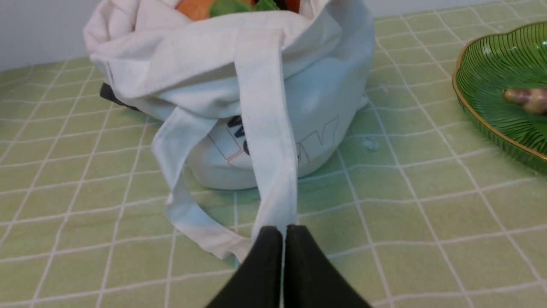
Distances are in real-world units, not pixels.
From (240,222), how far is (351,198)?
0.305ft

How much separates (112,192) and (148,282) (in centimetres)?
11.7

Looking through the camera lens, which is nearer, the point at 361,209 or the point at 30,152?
the point at 361,209

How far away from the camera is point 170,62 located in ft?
0.782

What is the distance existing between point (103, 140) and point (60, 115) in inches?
3.77

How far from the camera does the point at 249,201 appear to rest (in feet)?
1.093

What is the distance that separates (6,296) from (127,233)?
0.094 meters

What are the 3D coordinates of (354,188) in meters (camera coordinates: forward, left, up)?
(0.326, -0.067, -0.025)

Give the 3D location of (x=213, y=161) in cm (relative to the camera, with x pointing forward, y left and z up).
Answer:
(26.9, 4.3, -0.2)

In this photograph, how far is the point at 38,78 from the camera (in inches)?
22.55

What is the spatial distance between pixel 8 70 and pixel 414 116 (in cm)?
59.5

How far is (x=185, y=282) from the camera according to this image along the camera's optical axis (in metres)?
0.282

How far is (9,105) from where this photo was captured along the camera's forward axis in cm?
51.1

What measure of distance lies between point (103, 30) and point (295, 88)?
252 millimetres

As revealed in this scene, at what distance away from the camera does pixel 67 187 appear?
14.85 inches

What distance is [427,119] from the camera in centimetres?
38.7

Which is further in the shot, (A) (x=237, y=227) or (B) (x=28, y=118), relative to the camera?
(B) (x=28, y=118)

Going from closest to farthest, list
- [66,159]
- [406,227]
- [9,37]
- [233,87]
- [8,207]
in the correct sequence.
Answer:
[233,87] < [406,227] < [8,207] < [66,159] < [9,37]

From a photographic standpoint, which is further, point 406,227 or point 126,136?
point 126,136

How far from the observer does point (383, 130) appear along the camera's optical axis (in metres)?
0.380

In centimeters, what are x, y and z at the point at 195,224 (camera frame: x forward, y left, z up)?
(31.5, 6.5, -5.3)

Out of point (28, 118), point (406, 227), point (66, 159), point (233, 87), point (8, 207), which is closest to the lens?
point (233, 87)

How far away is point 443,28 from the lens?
54.6 centimetres
